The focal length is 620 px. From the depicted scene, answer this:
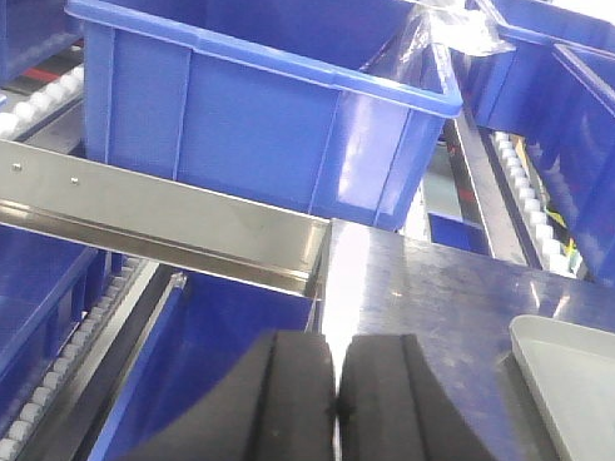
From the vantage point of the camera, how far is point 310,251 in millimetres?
605

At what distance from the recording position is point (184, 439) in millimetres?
79

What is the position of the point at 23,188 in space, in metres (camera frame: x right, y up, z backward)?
(-0.259, 0.038, -0.579)

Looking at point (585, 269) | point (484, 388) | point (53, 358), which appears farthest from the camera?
point (53, 358)

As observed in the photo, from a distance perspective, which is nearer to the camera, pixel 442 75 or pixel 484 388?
pixel 484 388

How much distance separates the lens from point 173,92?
55.6 centimetres

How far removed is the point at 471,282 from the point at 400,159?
0.130 metres

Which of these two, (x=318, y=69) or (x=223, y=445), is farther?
(x=318, y=69)

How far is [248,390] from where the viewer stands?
0.094 metres

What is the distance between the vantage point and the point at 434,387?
9.8 centimetres

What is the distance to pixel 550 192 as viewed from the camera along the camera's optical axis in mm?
829

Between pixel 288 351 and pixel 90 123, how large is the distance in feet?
1.749

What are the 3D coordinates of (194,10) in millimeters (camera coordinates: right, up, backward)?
(-154, 302, -860)

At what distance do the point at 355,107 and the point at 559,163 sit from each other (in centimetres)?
42.1

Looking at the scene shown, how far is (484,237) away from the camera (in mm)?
712

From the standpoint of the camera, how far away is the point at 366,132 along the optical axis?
22.03 inches

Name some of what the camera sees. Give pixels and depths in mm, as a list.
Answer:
- shelf rail (128,212): 602 mm

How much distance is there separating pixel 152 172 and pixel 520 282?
1.187ft
